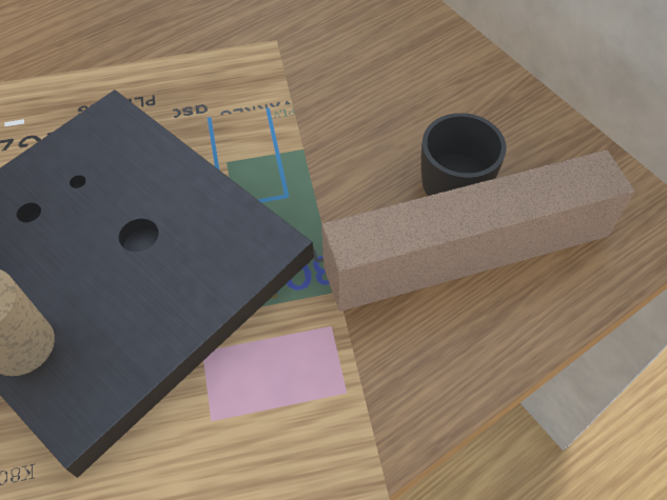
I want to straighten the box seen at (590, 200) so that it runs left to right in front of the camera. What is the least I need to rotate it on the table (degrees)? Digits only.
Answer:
17
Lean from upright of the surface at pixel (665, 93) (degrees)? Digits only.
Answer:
0
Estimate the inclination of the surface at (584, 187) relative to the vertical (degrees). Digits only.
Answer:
90
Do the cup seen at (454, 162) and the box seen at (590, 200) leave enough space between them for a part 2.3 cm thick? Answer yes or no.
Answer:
no
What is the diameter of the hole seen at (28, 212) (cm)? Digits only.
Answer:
1.7
